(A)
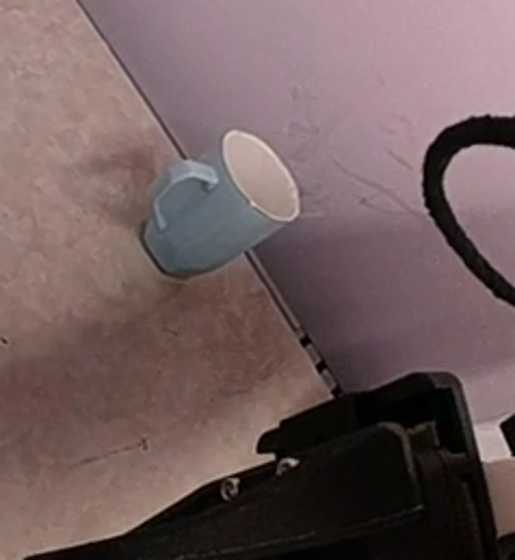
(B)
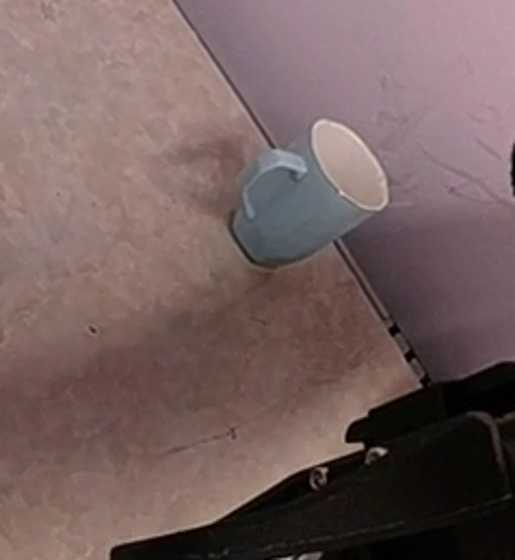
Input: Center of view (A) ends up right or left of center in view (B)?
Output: right
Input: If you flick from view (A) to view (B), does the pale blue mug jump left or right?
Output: right
